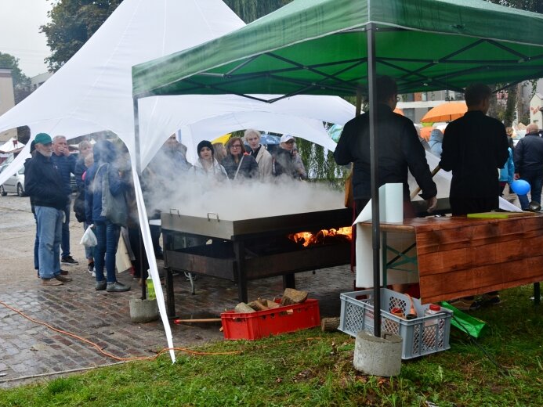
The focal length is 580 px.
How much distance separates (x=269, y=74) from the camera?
21.4 feet

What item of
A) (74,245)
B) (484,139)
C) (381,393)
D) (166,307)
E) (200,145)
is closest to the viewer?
(381,393)

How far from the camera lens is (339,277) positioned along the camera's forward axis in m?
8.38

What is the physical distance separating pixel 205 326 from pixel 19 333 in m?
2.00

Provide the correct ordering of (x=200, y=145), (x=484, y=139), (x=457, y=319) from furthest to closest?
(x=200, y=145), (x=484, y=139), (x=457, y=319)

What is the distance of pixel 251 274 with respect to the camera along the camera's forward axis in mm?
5833

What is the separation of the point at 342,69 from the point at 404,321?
147 inches

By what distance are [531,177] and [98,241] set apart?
946 centimetres

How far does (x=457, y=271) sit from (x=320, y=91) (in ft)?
14.6

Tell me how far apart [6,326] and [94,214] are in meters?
1.99

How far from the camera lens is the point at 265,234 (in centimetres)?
583

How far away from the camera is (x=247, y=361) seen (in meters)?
4.45

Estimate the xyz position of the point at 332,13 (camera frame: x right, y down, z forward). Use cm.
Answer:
(41, -126, 387)

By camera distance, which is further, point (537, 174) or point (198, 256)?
point (537, 174)

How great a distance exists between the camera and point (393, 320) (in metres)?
4.22

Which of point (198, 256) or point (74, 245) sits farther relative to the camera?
point (74, 245)

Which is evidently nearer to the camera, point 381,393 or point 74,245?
point 381,393

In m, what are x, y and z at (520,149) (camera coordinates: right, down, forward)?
(5.44, -1.19, 12.73)

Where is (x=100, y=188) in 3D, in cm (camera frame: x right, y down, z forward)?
(-229, -21, 786)

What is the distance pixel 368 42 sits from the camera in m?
3.74

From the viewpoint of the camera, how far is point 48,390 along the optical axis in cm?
424

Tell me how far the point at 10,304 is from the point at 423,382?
5.68 metres

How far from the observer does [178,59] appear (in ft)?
17.9
